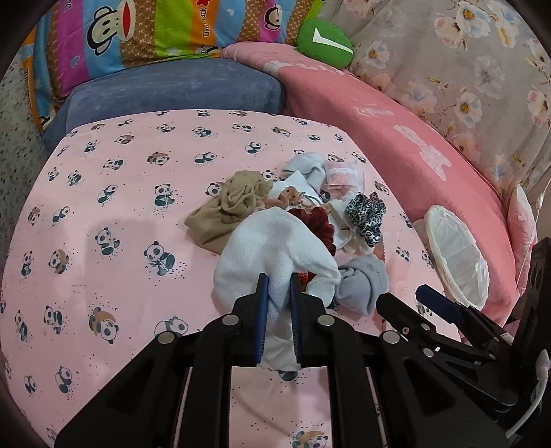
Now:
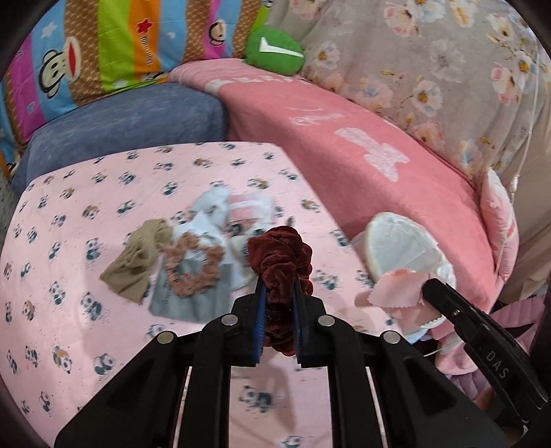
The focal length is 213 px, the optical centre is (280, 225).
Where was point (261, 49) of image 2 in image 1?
[314, 39]
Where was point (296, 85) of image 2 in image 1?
[347, 79]
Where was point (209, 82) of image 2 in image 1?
[268, 62]
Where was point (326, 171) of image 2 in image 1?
[385, 162]
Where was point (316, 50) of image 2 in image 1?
[366, 48]
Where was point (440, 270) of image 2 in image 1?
[477, 265]
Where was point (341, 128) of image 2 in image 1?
[396, 125]
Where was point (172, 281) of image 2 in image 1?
hidden
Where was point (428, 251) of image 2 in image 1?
[468, 247]
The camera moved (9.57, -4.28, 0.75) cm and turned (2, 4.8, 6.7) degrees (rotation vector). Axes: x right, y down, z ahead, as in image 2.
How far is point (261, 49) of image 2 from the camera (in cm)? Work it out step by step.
Same point in image 1: (314, 39)
Lens distortion: too large to triangulate
Depth ≈ 84.9 cm
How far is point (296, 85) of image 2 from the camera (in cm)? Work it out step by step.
Same point in image 1: (347, 79)
Lens distortion: too large to triangulate
Depth ≈ 81.2 cm
